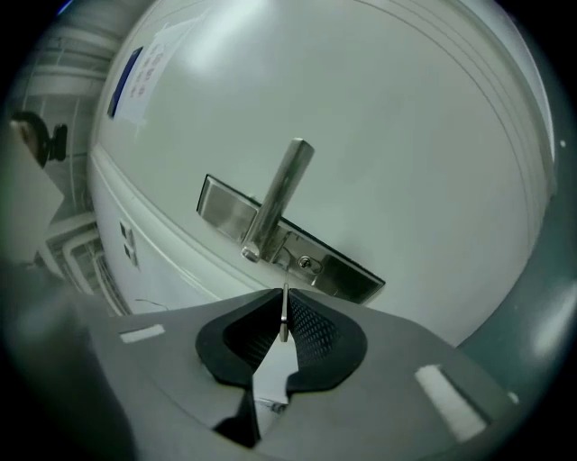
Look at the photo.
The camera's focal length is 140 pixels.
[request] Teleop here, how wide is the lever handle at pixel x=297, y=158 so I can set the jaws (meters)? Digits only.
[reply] 0.019
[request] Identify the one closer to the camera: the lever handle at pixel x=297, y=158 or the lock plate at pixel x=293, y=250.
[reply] lever handle
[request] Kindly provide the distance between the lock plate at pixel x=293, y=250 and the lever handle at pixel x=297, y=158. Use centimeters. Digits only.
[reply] 11.8
